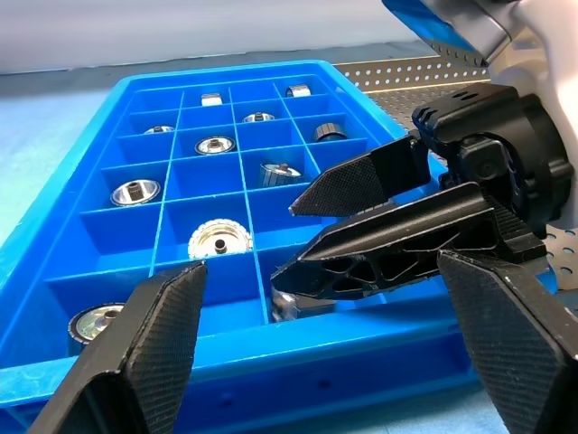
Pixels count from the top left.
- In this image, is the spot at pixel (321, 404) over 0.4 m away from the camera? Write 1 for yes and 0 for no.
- 0
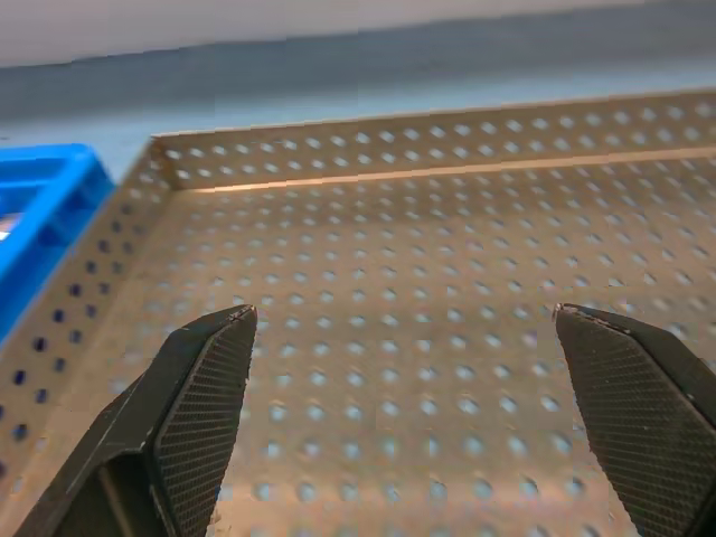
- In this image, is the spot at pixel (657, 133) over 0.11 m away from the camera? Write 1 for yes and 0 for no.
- 1
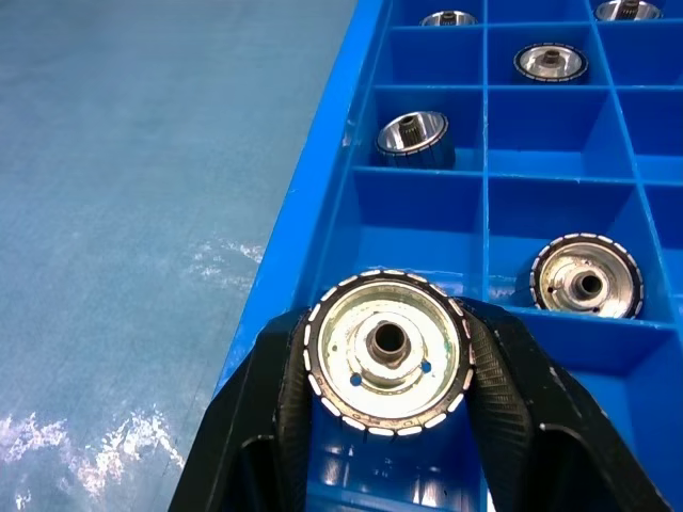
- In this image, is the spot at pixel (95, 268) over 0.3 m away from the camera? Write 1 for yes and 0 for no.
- 0
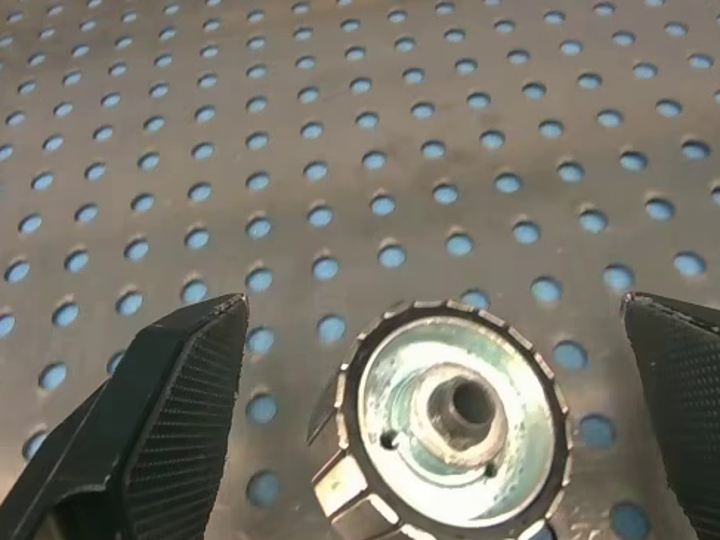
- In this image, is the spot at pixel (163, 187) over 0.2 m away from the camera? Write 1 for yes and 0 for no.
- 0
